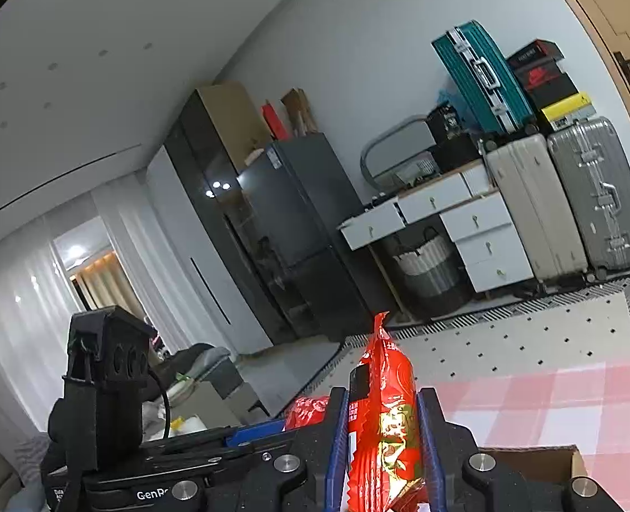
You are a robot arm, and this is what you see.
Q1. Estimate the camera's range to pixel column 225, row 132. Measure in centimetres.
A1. 260.9 centimetres

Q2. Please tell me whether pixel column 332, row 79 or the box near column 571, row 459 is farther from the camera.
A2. pixel column 332, row 79

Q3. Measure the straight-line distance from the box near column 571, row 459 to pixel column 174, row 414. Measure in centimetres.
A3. 136.2 centimetres

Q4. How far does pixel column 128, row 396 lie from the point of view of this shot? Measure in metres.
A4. 0.159 metres

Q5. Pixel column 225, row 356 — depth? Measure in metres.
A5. 1.907 metres

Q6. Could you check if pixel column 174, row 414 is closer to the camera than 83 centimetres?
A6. no

